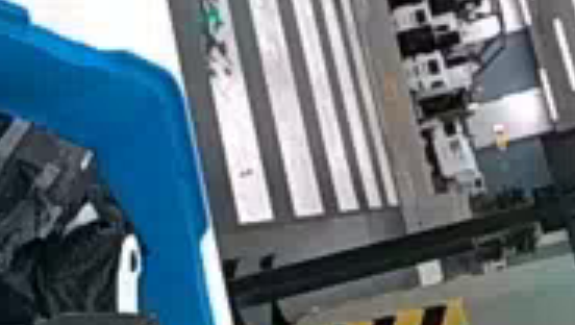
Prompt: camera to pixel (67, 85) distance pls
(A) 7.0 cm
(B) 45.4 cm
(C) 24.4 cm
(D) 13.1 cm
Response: (B) 45.4 cm

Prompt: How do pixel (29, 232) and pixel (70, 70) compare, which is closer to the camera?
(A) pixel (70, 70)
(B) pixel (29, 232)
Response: (B) pixel (29, 232)

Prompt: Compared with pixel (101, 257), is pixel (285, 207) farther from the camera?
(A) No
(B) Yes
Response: (B) Yes

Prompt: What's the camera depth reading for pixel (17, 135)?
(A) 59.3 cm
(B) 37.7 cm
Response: (B) 37.7 cm

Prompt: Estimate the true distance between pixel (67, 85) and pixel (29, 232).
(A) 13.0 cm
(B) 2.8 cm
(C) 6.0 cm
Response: (A) 13.0 cm

